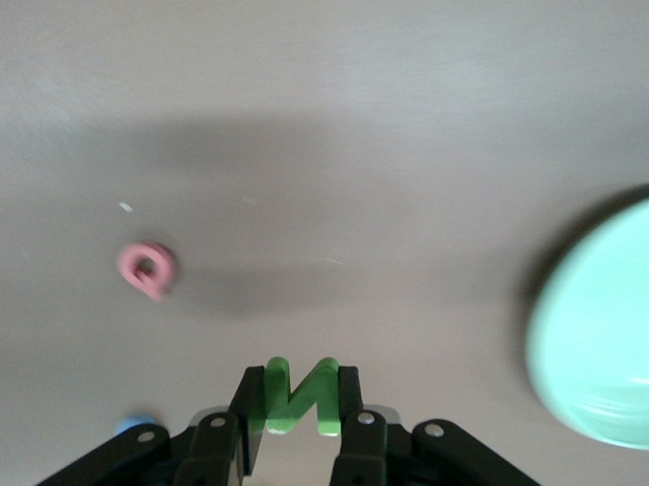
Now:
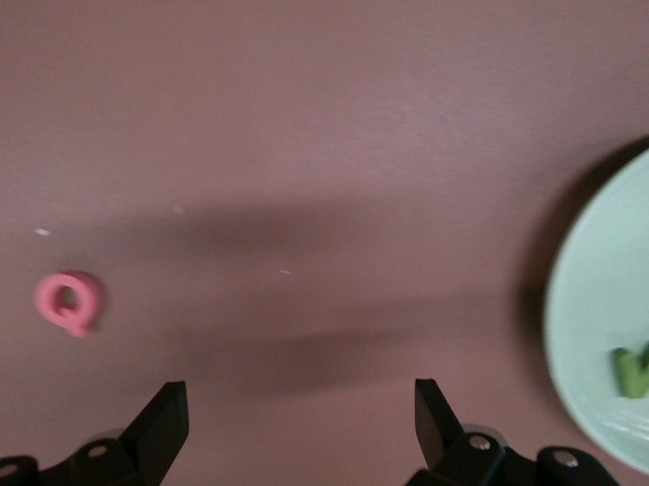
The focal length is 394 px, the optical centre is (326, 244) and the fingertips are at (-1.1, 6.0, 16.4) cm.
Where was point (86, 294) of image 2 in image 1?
[162, 263]
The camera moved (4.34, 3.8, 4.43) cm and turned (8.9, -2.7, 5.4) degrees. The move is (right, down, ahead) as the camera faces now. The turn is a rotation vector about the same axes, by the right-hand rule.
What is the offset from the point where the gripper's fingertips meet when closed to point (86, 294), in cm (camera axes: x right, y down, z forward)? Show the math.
Same point in image 1: (162, 263)
Lens distortion: small
With the camera's turn undone = (162, 263) rotated by (-8.9, 2.7, -5.4) degrees = (185, 339)
Parallax in x = 185 - 86 = 99 px
Pixels from centre = 185 - 326 = -141 px
Depth = (focal length * move right - pixels from centre * move ahead) / parallax = (394 * 4.34 - (-141) * 4.43) / 99 = (1709.96 - (-624.63)) / 99 = 2334.59 / 99 = 23.6 cm
Right of the camera ~ -14.6 cm
Down from the camera ~ 3.0 cm
From the fingertips = (right, down, depth) - fingertips = (-14.6, 3.0, 23.6) - (-1.1, 6.0, 16.4) = (-13.5, -3.0, 7.2) cm
Would the fingertips close on that exact spot? no
